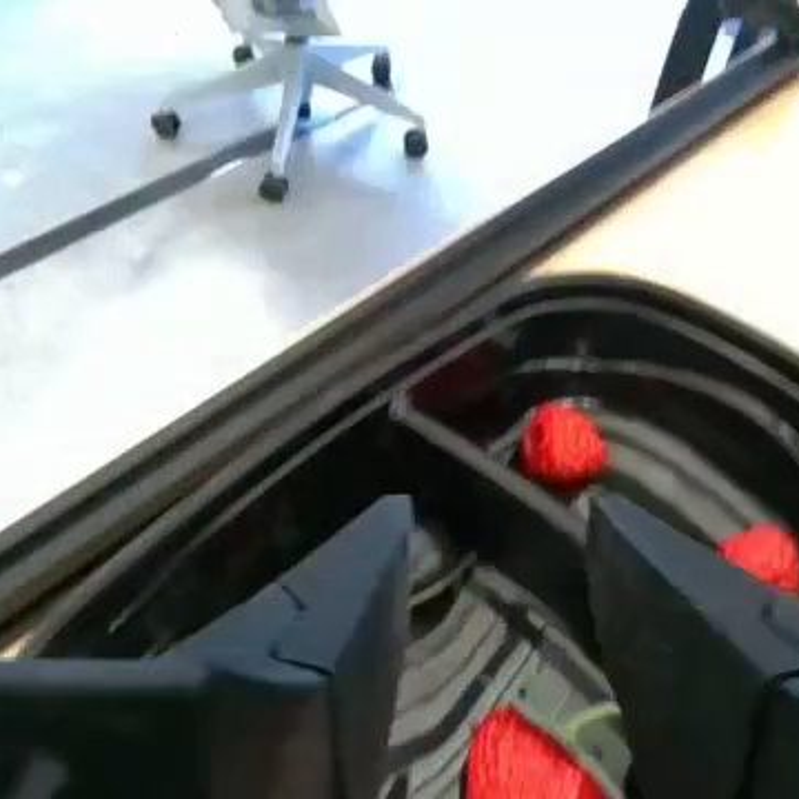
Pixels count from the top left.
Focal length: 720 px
Question: Do the jaws appear to the left of the red strawberry at (524, 766)? Return JSON.
Answer: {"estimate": true}

Question: Up or down: which image direction moves the gripper away from the red strawberry at (524, 766)? Return JSON.
Answer: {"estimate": "up"}

Question: I need the gripper to get away from the red raspberry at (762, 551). In the image, should it go down or up? Return JSON.
Answer: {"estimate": "up"}

Question: Is the red strawberry at (524, 766) positioned on the right or on the left of the red raspberry, as seen in the image? Return JSON.
Answer: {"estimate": "left"}

